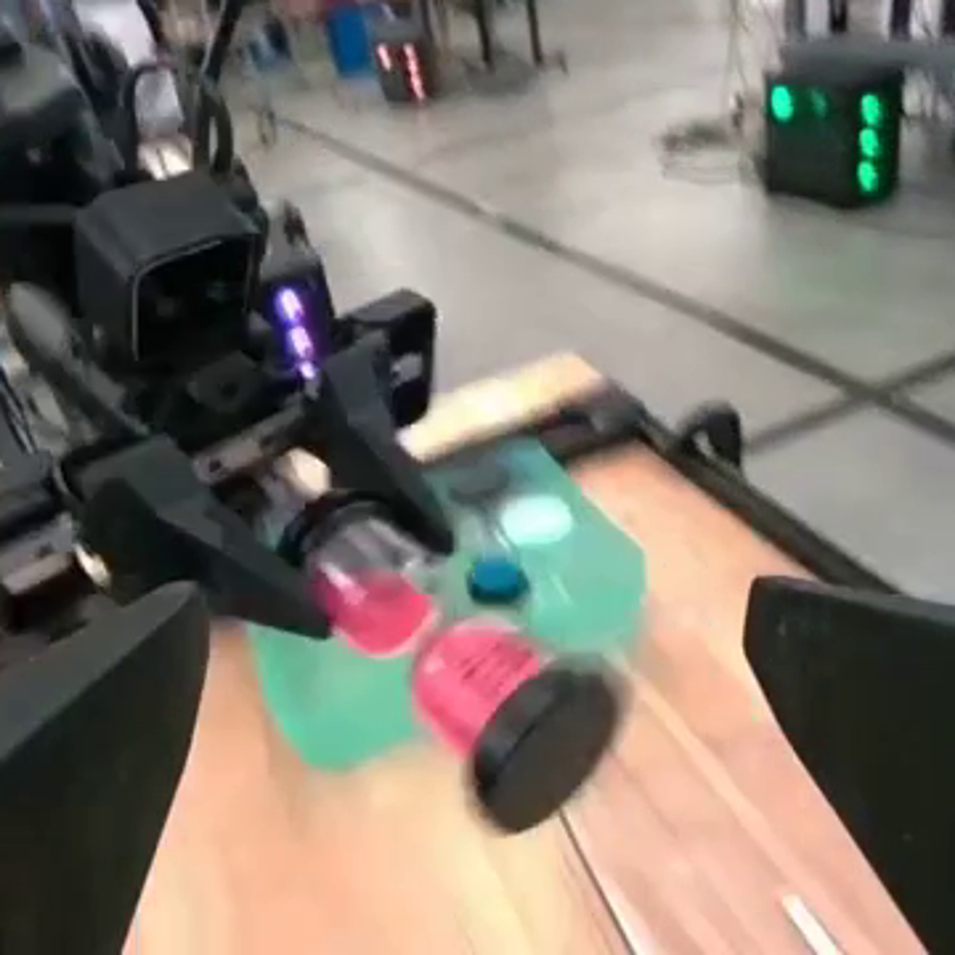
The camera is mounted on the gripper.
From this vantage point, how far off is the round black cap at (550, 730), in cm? Somewhere near 20.3cm.
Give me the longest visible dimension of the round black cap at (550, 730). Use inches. 1.7in.
